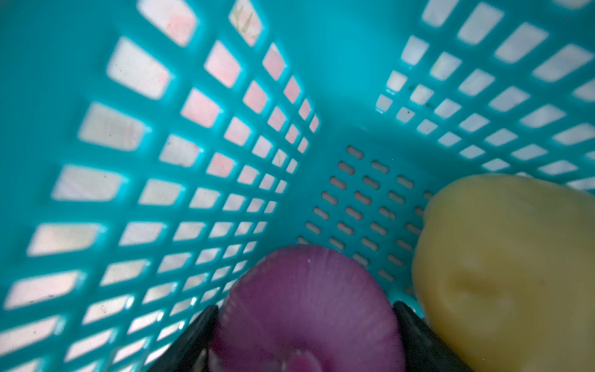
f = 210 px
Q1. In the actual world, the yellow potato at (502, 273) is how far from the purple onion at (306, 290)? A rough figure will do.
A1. Straight-line distance, the yellow potato at (502, 273) to the purple onion at (306, 290): 0.06 m.

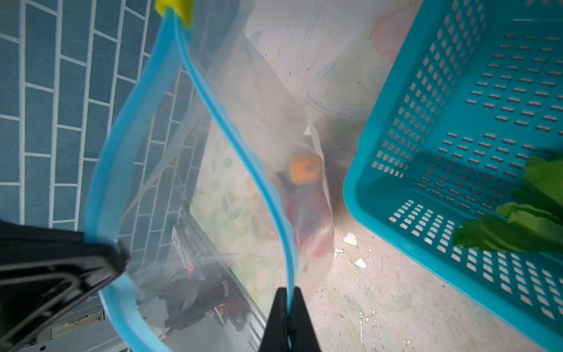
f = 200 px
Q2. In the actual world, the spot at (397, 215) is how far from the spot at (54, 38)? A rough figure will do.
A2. Straight-line distance, the spot at (397, 215) to the spot at (54, 38): 0.62 m.

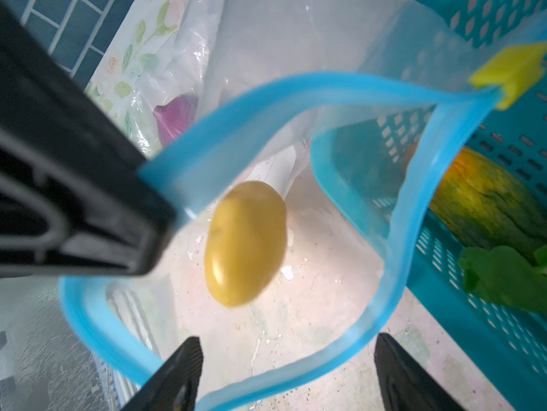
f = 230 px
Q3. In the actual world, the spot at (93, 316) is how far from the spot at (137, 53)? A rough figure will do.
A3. Straight-line distance, the spot at (93, 316) to the spot at (137, 53): 0.45 m.

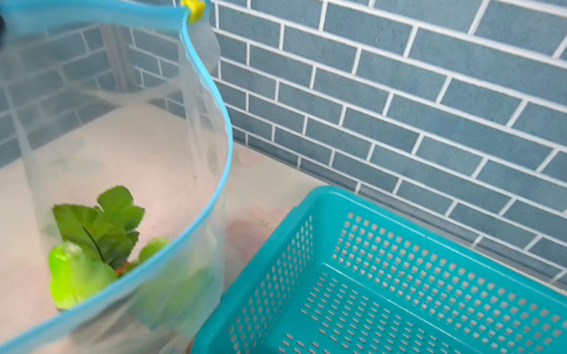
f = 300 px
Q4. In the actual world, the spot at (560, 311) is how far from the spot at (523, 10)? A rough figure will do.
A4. Straight-line distance, the spot at (560, 311) to the spot at (523, 10): 0.31 m.

